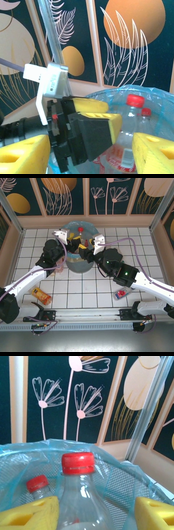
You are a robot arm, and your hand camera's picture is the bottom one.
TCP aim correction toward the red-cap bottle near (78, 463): 1.5 centimetres to the left / 0.8 centimetres up
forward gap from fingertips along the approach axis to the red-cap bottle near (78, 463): 3.5 centimetres
